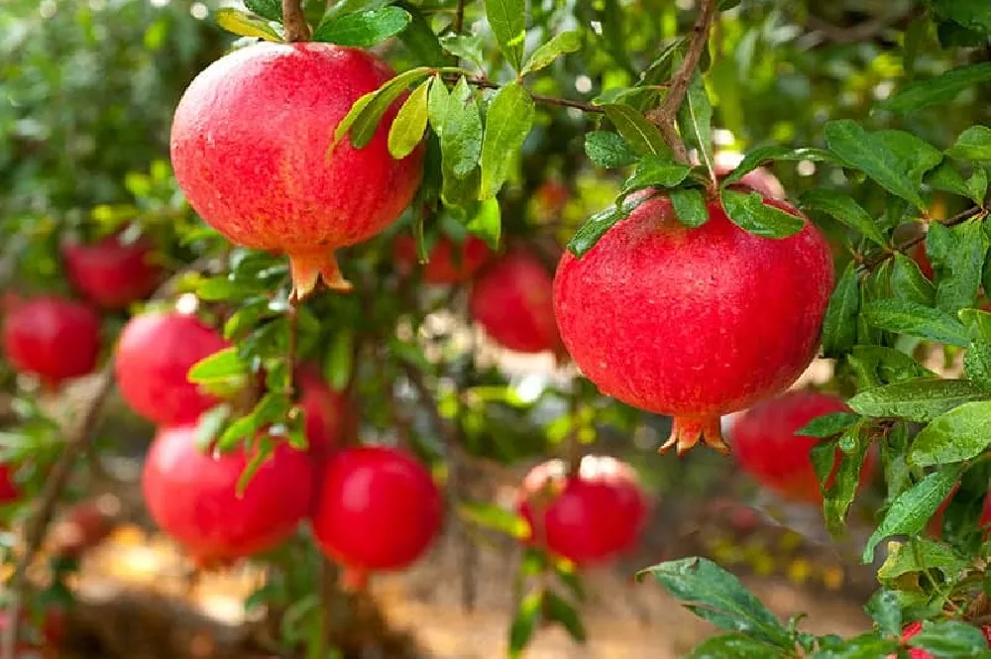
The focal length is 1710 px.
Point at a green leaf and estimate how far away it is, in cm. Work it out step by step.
Location: (717, 598)
Edge pixels: (658, 564), (791, 641)
Apparent size = sqrt((791 - 658)^2 + (641 - 564)^2) = 154 px
True size: about 5.3 cm
Depth = focal length * true size / apparent size = 1710 * 5.3 / 154 = 58.9 cm
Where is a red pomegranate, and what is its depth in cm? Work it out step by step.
Location: (693, 314)
Edge pixels: (558, 324), (825, 304)
Apparent size = sqrt((825 - 558)^2 + (324 - 304)^2) = 268 px
True size: about 9.5 cm
Depth = focal length * true size / apparent size = 1710 * 9.5 / 268 = 60.6 cm
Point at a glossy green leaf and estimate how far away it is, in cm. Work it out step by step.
Location: (504, 135)
Edge pixels: (486, 198), (518, 83)
Apparent size = sqrt((518 - 486)^2 + (198 - 83)^2) = 119 px
True size: about 4.2 cm
Depth = focal length * true size / apparent size = 1710 * 4.2 / 119 = 60.4 cm
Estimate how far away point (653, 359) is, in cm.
60.5
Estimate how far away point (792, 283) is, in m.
0.609
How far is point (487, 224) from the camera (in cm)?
69.7
